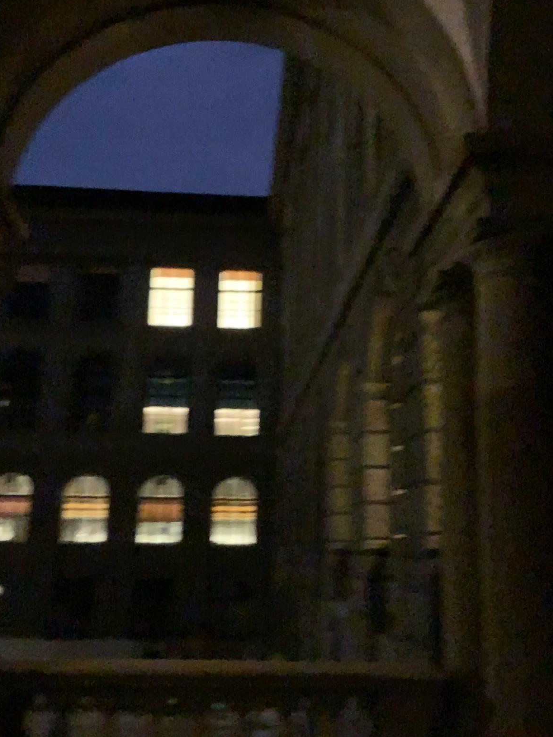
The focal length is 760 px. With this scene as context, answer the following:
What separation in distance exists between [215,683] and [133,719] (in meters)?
0.45

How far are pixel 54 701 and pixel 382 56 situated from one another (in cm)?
396

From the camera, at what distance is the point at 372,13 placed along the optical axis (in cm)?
424

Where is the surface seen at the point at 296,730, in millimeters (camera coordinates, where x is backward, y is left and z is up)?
(-3866, -105, -1837)

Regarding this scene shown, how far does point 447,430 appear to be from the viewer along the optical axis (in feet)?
13.8

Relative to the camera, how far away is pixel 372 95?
16.1 ft

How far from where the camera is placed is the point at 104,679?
149 inches

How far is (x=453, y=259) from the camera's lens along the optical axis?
395 cm

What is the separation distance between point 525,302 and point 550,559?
1.19m

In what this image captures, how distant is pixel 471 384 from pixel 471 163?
113 cm

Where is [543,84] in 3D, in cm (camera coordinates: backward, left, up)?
(-381, -132, 141)

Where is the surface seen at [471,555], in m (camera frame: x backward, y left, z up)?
(-3.77, -0.97, -0.92)

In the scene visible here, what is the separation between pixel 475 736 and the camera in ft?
12.2

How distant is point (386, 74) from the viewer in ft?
15.1

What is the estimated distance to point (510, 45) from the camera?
3.78 metres

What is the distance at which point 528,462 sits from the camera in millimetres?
3435
